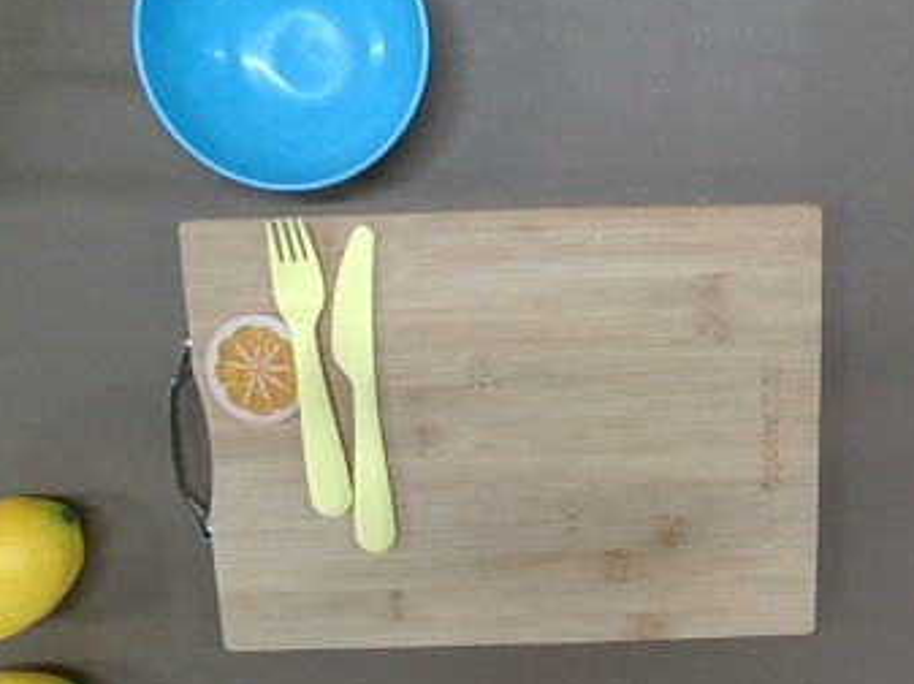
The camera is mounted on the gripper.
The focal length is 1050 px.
(1) Of the left or right border of the picture, which does the cutting board at (600,373) sit away from?
[a] right [b] left
Solution: b
(2) Seen through the back of a slide of this image, which side holds the orange at (253,378), right or left?
[a] right [b] left
Solution: a
(3) Suppose the planner flips the frame vertically. Which side, right or left, holds the orange at (253,378)?
[a] right [b] left
Solution: b
